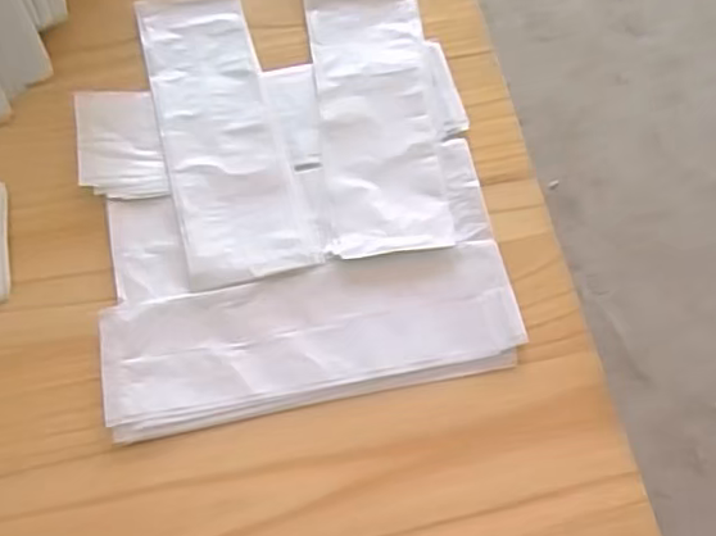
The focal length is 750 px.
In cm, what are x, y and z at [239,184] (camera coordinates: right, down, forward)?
(-8.1, -5.6, 51.3)

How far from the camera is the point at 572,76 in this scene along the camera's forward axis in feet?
3.64

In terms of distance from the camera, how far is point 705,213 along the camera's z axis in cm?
103.7

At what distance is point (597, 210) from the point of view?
105.4 centimetres

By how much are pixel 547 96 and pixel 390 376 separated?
0.76 meters

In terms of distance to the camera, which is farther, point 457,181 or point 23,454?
point 457,181

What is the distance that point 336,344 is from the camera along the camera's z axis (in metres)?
0.47

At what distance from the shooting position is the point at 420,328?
18.70 inches

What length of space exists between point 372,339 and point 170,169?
181mm

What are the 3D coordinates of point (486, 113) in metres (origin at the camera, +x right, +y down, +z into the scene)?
(0.092, -0.109, 0.549)

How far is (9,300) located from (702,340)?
843 millimetres

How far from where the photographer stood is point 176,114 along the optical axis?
21.08 inches

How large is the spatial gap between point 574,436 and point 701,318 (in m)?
0.62

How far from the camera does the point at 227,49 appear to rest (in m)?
0.57

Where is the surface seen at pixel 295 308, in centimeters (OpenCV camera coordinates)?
(-4.0, 2.7, 48.1)

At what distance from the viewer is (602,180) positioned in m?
1.07

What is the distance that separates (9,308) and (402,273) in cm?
25.4

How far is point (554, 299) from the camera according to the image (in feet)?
1.60

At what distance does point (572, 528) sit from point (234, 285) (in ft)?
0.84
